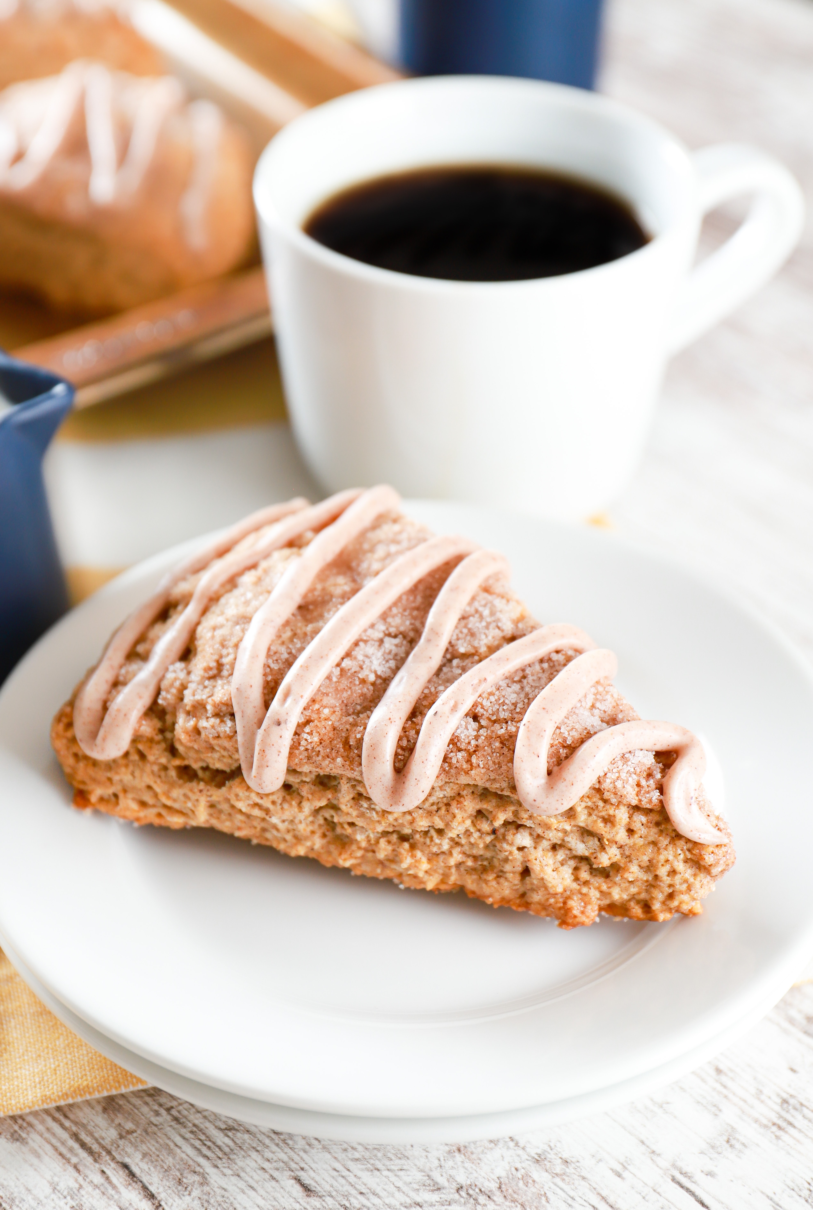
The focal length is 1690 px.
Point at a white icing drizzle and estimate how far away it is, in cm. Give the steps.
Location: (403, 685)
Edge pixels: (137, 612), (703, 753)
Size in pixels = sqrt((703 - 137)**2 + (753 - 612)**2) = 583 px
True size ~ 9.6 cm
Distance from the camera = focal length * true size / size in pixels = 1690 * 9.6 / 583 = 27.8 cm
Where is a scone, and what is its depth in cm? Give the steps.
Location: (391, 725)
Edge pixels: (115, 638), (730, 836)
Size in pixels = sqrt((730 - 115)**2 + (836 - 638)**2) = 646 px
True size ~ 10.7 cm
Distance from the camera = focal length * true size / size in pixels = 1690 * 10.7 / 646 = 28.0 cm
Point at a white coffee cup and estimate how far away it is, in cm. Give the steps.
Location: (501, 342)
Edge pixels: (283, 357), (801, 212)
Size in pixels = sqrt((801 - 283)**2 + (357 - 212)**2) = 538 px
True size ~ 10.7 cm
Distance from the camera = focal length * true size / size in pixels = 1690 * 10.7 / 538 = 33.6 cm
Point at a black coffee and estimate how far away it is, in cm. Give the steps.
Location: (477, 223)
Edge pixels: (305, 223), (641, 228)
Size in pixels = sqrt((641 - 305)**2 + (228 - 223)**2) = 336 px
True size ~ 6.9 cm
Distance from the camera = focal length * true size / size in pixels = 1690 * 6.9 / 336 = 34.7 cm
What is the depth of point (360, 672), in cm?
28.1
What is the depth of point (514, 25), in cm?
43.3
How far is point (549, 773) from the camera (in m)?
0.270
